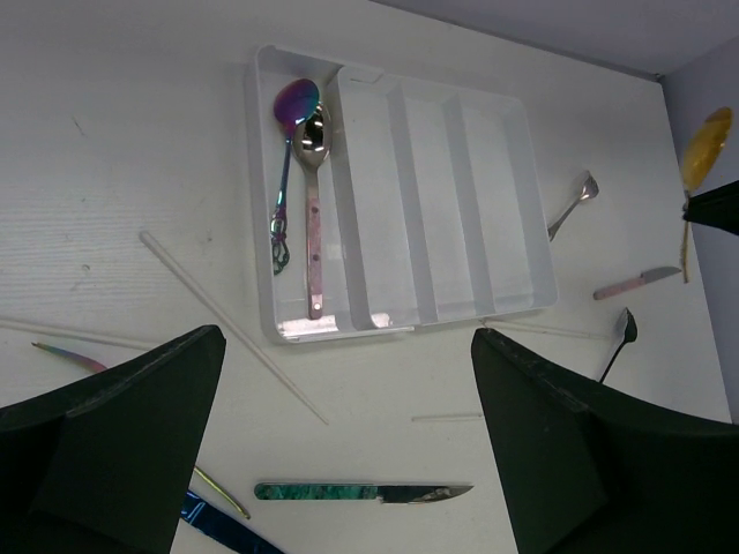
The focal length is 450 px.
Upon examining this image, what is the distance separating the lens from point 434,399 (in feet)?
1.559

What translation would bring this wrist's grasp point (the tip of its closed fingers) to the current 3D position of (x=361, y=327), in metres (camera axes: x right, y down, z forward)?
(0.003, 0.025, 0.290)

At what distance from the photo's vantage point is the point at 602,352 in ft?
2.013

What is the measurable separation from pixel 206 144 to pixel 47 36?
140 millimetres

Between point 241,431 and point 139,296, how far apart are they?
13.9 centimetres

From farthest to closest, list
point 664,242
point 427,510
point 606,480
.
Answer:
point 664,242 → point 427,510 → point 606,480

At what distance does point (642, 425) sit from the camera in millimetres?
67

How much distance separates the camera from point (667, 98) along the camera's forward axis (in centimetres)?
83.2

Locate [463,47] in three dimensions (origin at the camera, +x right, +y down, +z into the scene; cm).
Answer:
(12.6, -30.3, 57.4)

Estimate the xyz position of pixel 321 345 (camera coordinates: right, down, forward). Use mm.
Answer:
(-41, 58, 425)

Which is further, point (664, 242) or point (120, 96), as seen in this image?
point (664, 242)

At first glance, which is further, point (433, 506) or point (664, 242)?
point (664, 242)

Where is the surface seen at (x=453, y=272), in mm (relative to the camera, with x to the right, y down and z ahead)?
(99, -13, 509)

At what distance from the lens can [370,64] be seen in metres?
0.498

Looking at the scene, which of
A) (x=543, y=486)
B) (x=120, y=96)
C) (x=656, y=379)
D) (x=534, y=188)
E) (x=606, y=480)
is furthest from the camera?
(x=656, y=379)

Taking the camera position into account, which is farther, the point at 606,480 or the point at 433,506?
the point at 433,506

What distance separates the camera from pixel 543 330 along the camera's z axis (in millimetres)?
567

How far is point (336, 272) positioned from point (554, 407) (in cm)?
36.0

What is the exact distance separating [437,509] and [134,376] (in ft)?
1.420

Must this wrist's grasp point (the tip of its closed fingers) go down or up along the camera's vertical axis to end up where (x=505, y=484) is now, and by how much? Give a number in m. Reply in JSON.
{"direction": "down", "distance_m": 0.036}

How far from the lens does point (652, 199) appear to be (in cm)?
73.3

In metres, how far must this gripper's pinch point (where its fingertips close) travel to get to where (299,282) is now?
0.277

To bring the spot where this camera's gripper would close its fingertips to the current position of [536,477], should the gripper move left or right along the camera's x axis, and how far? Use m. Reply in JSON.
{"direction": "right", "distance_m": 0.043}

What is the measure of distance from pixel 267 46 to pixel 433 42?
0.238m

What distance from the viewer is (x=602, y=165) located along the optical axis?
0.679m

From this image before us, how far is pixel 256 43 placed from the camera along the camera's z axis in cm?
43.8

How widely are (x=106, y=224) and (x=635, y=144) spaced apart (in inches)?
30.41
